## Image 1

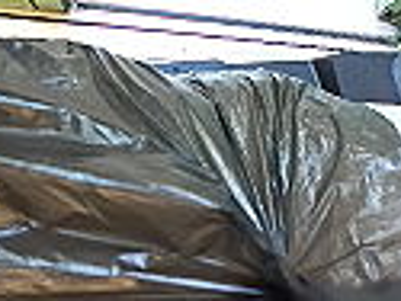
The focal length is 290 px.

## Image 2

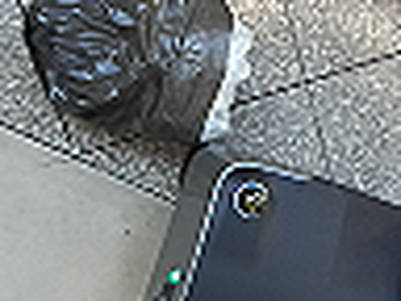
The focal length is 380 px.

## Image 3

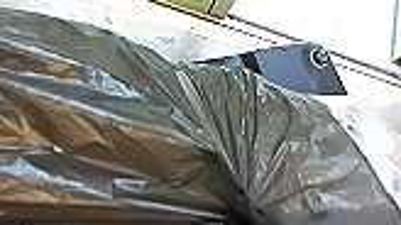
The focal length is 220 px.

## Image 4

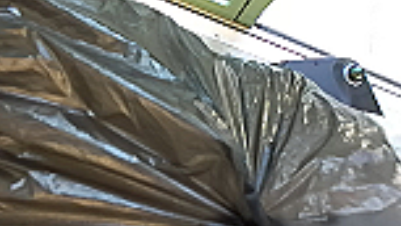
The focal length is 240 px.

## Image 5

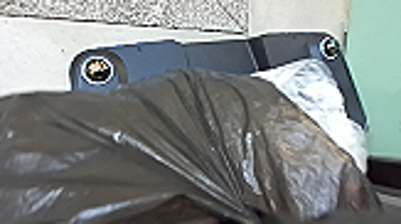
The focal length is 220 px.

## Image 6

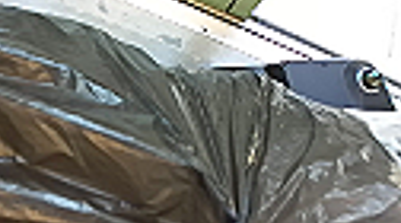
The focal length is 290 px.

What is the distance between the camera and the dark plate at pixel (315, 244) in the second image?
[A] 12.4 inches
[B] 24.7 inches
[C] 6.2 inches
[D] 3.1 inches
[B] 24.7 inches

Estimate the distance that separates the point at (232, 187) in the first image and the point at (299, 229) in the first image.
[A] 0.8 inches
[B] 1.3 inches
[B] 1.3 inches

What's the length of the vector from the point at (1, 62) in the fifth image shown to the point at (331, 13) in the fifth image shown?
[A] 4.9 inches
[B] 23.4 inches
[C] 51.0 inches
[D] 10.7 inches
[C] 51.0 inches

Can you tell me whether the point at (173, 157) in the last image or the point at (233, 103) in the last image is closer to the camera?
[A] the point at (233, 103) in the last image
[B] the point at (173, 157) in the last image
[B] the point at (173, 157) in the last image

